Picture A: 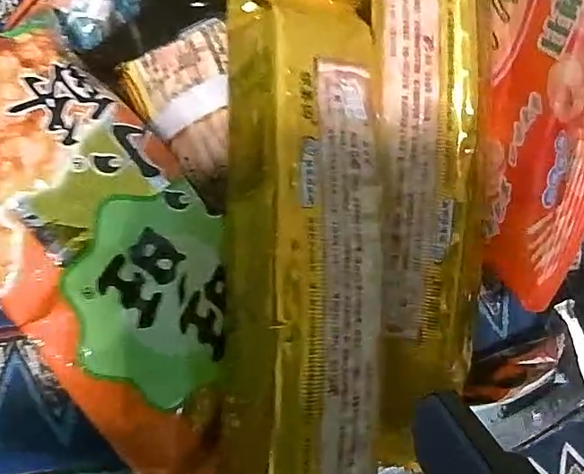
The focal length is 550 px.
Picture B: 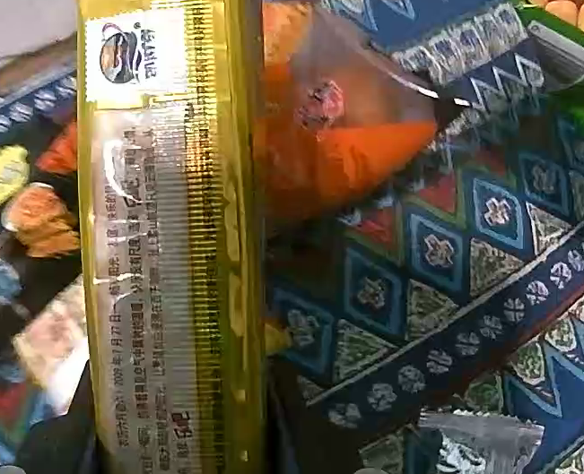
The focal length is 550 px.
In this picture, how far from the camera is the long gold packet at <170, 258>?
Approximately 3.5 inches
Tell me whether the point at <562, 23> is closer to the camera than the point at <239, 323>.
No
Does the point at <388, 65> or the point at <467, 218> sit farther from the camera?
The point at <467, 218>
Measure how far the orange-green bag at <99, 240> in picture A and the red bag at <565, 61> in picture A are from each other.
Approximately 5.5 inches
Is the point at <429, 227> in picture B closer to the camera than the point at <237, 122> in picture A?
No
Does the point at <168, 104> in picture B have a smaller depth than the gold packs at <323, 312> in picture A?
Yes
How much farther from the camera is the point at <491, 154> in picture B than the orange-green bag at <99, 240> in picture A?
5.1 inches
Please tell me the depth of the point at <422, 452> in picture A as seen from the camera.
Approximately 4.2 inches
